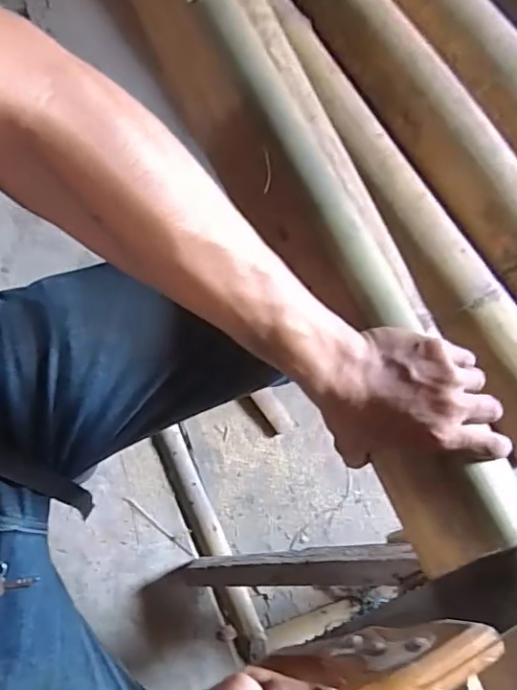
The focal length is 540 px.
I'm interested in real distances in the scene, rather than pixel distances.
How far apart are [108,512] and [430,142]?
0.685 m

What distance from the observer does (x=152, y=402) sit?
0.503 metres

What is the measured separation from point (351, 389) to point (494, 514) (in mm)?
154

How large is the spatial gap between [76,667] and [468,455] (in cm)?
38.5

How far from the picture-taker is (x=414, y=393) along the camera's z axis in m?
0.415

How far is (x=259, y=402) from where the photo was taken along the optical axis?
77.0 cm

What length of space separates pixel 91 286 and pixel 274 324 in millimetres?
215

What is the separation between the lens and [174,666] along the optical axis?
2.026 ft

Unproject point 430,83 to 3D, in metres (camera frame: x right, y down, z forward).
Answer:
(0.221, -0.331, 0.882)

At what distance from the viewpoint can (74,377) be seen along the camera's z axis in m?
0.467

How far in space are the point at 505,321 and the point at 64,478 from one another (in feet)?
1.945

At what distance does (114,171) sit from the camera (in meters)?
0.283

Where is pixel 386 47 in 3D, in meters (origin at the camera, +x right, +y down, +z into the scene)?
(0.163, -0.386, 0.898)

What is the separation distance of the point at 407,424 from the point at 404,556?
21.0 centimetres

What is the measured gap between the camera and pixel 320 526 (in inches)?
28.75

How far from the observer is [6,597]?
404 mm

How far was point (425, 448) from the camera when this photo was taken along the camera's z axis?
0.423 m

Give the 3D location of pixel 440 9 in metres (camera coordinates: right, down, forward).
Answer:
(0.248, -0.457, 0.964)
